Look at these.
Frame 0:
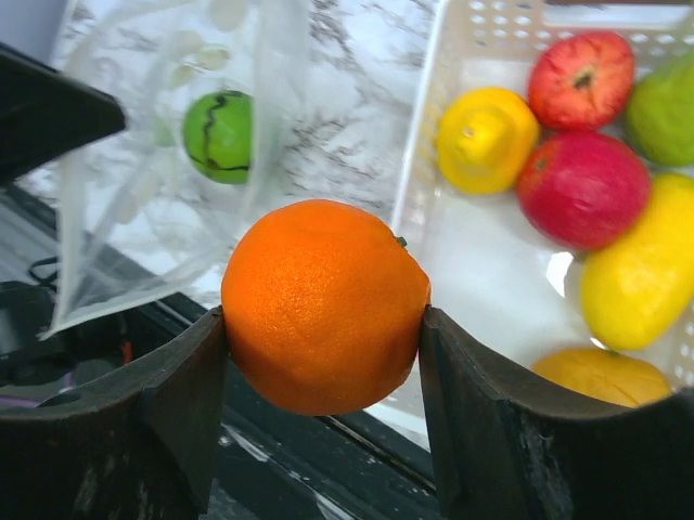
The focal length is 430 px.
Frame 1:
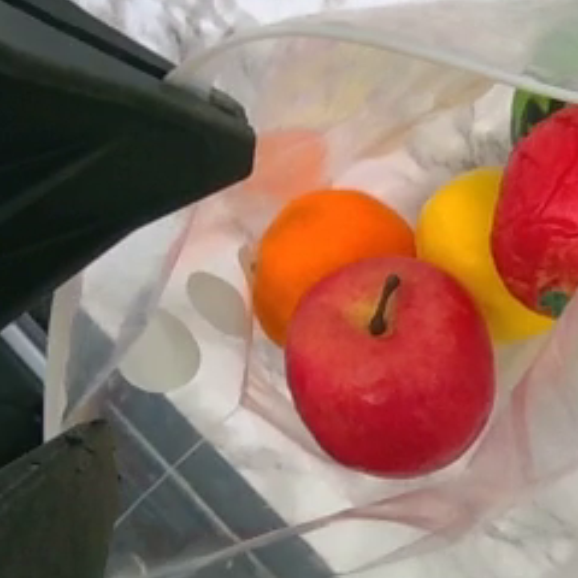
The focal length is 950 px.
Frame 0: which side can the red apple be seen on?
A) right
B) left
A) right
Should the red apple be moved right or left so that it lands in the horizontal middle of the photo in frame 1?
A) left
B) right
A) left
